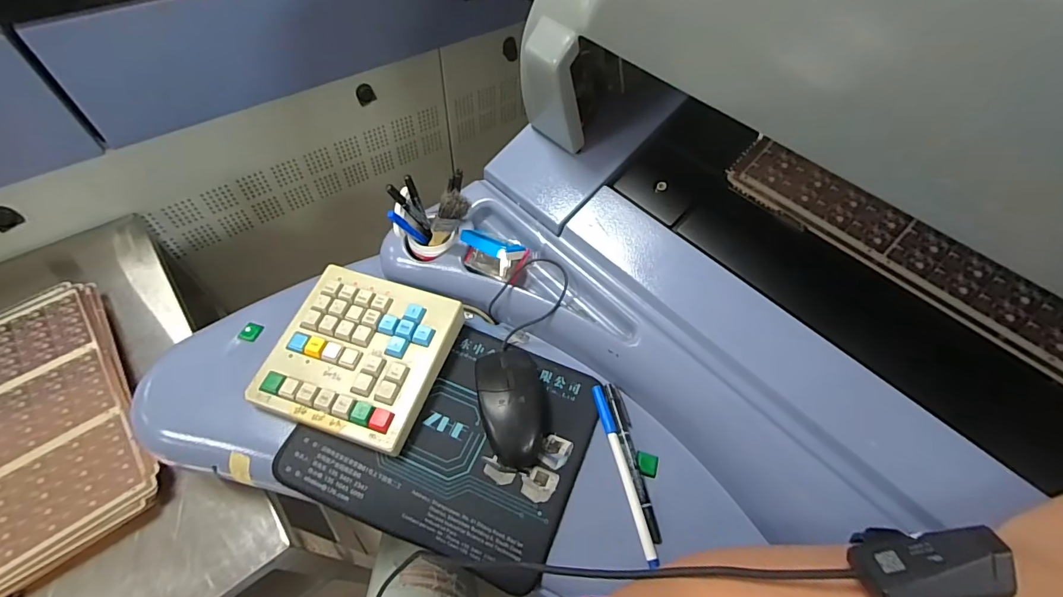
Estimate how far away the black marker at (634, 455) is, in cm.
42.2
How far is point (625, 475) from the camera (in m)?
0.406
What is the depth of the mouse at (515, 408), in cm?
43.6
